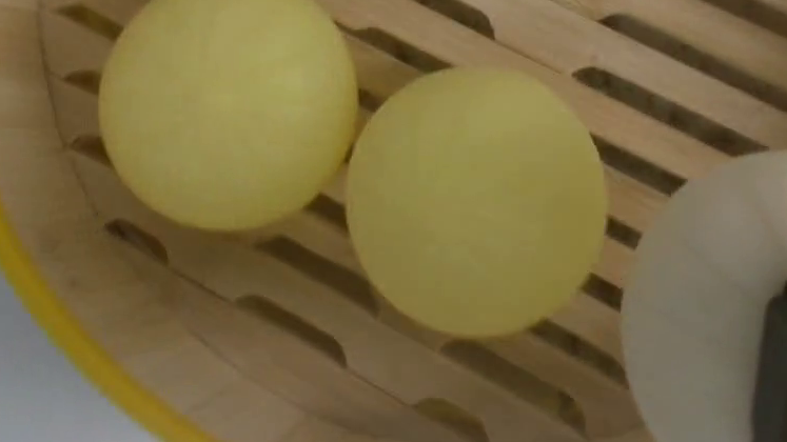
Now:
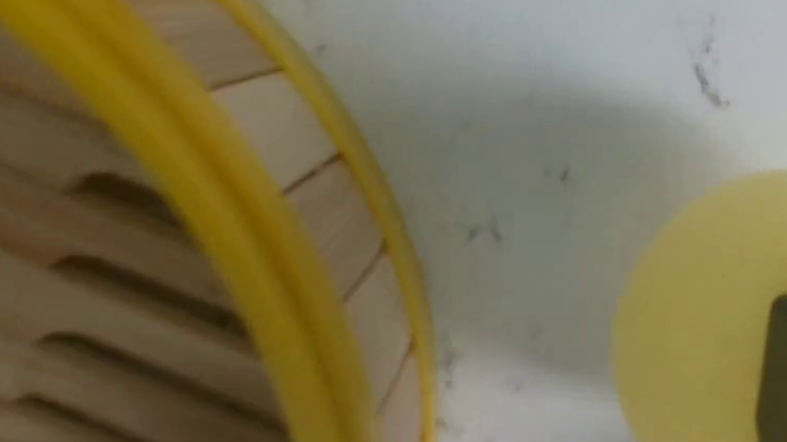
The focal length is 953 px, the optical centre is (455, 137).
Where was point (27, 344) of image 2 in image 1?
out of view
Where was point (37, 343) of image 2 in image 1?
out of view
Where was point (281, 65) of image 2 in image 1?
out of view
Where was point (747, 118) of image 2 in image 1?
out of view
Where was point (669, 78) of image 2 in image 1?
out of view
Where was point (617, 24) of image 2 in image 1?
out of view
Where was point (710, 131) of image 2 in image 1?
out of view
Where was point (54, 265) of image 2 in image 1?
out of view
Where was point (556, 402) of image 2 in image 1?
out of view
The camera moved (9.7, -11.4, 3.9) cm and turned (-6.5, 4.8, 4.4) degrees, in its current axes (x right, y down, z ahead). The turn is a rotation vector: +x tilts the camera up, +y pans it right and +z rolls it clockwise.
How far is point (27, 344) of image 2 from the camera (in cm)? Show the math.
Match in image 1: out of view, so can't triangulate
Depth by eye ≈ 16.9 cm
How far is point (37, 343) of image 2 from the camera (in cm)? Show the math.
Match in image 1: out of view, so can't triangulate
Depth by eye ≈ 16.9 cm
